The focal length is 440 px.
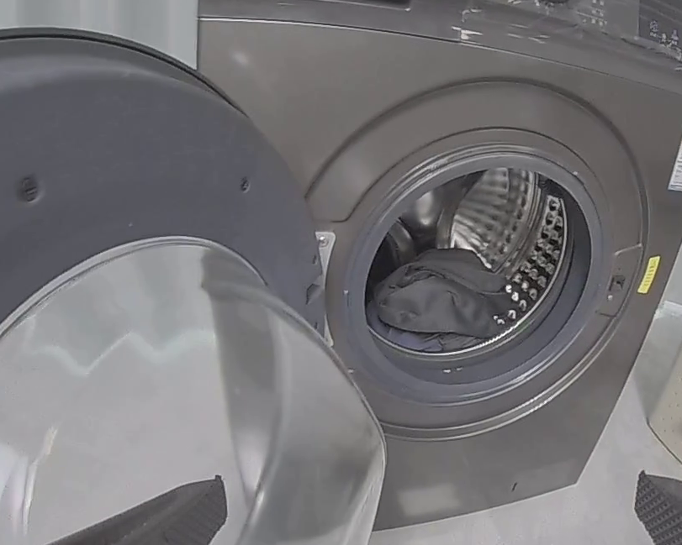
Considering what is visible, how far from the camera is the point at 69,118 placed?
134 mm

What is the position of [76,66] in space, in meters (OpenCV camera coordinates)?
(-0.093, -0.069, 0.133)

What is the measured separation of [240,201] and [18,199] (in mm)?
131

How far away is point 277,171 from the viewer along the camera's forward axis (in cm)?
27.3

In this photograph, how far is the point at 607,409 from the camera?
24.06 inches

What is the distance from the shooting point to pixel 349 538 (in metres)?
0.300

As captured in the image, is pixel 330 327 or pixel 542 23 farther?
pixel 330 327

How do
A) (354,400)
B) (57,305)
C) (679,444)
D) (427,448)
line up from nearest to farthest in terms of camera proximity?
1. (57,305)
2. (354,400)
3. (427,448)
4. (679,444)

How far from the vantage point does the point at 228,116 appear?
0.216 meters

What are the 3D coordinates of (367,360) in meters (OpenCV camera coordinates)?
(0.028, 0.100, 0.491)

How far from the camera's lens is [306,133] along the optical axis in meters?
0.364

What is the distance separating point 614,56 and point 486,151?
0.167m

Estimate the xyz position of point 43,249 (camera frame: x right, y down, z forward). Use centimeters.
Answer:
(-10.2, -0.7, 13.8)

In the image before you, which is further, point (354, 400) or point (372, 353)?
point (372, 353)

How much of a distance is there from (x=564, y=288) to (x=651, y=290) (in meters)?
0.131

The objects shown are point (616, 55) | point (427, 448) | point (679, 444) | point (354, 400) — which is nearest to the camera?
point (354, 400)

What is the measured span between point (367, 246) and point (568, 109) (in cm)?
24.8

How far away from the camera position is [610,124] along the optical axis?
0.389m

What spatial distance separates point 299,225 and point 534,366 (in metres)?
0.391

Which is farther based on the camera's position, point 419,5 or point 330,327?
point 330,327

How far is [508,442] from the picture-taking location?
1.948 feet

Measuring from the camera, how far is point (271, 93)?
1.131 feet

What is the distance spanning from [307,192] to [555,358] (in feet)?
1.299
